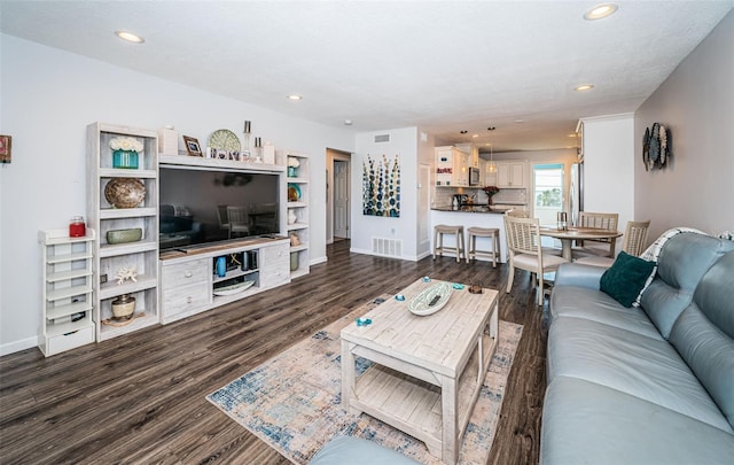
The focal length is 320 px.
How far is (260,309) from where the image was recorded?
11.4ft

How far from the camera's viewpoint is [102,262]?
119 inches

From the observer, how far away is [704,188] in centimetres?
262

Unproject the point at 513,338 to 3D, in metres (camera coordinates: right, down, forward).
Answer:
(1.27, 0.91, 2.79)

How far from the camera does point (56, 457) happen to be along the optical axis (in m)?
1.55

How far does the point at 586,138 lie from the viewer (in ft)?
17.1

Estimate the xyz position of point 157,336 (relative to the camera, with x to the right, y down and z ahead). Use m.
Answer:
(-1.84, 0.92, 2.83)

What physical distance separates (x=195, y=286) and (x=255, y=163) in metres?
1.63

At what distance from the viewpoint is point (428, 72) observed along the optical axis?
127 inches

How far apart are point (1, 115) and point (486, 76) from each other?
417cm

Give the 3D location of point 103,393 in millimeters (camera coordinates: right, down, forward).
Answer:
(-1673, 1021, 2047)

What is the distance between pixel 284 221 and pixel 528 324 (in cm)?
326

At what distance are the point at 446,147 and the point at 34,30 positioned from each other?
584 centimetres

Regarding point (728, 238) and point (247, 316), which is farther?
point (247, 316)

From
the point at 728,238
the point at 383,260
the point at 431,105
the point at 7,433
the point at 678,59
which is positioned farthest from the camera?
the point at 383,260

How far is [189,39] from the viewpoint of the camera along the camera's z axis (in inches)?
100

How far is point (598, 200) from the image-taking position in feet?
16.8

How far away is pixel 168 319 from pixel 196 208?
1.18 meters

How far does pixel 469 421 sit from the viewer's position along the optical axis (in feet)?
5.84

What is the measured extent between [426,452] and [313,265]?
4152 mm

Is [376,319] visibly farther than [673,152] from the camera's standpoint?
No

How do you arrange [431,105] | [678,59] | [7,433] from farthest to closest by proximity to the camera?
[431,105], [678,59], [7,433]

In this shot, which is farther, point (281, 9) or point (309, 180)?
point (309, 180)
